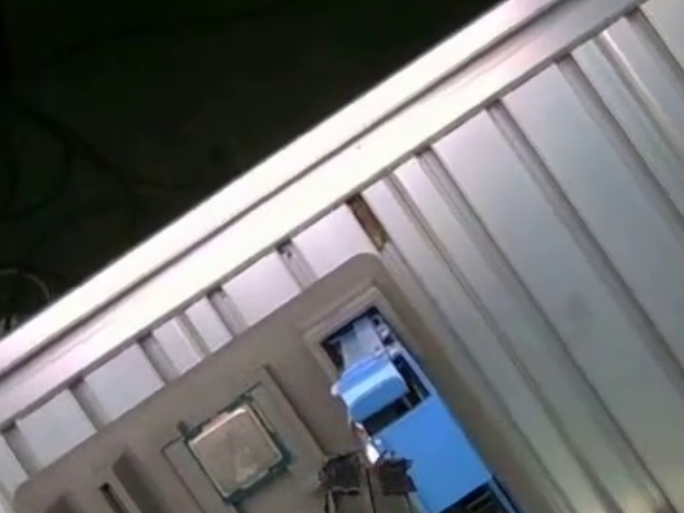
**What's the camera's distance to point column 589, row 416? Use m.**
0.366 metres

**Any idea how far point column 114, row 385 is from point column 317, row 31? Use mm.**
922 millimetres

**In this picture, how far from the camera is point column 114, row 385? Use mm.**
359 millimetres

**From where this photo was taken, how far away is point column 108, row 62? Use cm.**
116.7 centimetres

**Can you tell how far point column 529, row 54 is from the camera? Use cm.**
35.9 centimetres

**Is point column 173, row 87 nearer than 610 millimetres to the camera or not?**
No

